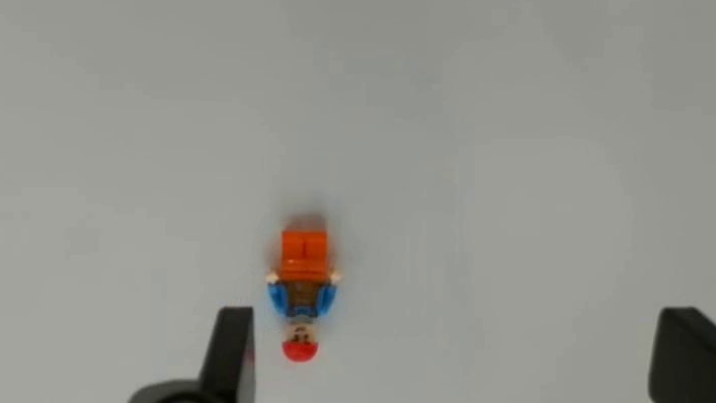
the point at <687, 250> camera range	27 centimeters
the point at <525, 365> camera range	26 centimeters
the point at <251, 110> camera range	25 centimeters
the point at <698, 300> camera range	27 centimeters
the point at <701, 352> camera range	14 centimeters
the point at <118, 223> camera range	25 centimeters
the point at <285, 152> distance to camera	26 centimeters
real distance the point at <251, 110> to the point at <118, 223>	6 centimeters
